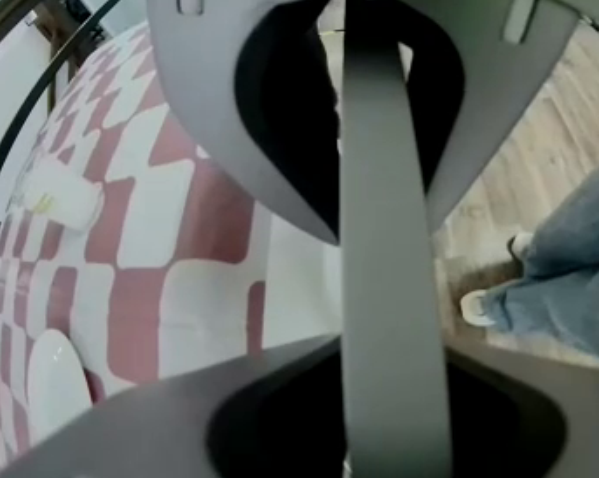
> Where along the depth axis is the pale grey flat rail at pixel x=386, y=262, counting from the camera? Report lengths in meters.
Approx. 0.052 meters.
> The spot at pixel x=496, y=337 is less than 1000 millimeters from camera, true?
Yes.
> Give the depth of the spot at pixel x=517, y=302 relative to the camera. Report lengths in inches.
Approx. 21.1 inches.
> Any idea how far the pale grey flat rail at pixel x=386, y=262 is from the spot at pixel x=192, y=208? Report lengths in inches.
Approx. 7.1 inches.
